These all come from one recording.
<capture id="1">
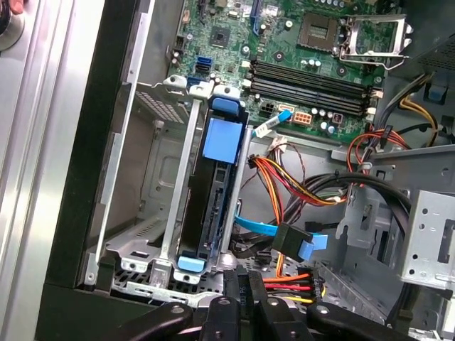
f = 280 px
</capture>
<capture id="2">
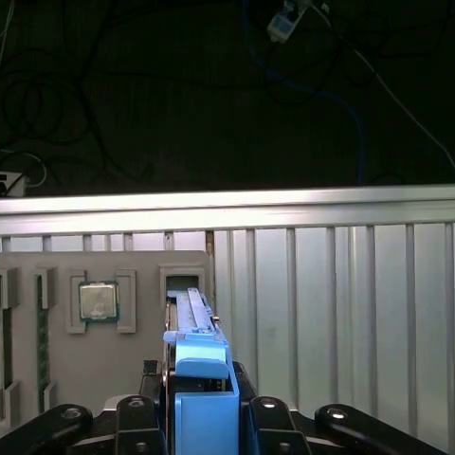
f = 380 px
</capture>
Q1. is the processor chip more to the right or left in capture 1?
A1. right

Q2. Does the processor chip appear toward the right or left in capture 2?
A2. left

